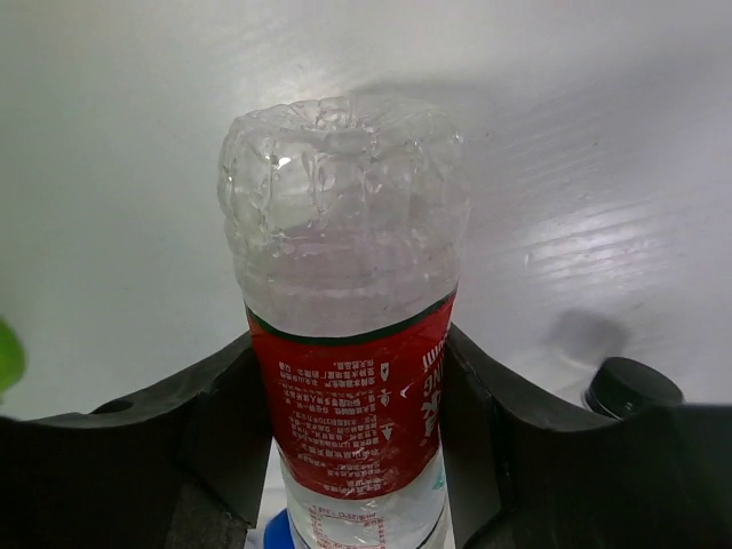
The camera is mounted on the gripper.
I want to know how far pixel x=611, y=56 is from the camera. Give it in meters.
0.155
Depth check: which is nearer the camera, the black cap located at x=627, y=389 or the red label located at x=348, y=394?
red label
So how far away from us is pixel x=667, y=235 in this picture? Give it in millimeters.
176
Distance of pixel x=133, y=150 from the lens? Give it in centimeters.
18.7
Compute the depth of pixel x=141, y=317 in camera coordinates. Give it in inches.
8.6
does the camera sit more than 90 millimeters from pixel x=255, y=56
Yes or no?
Yes.
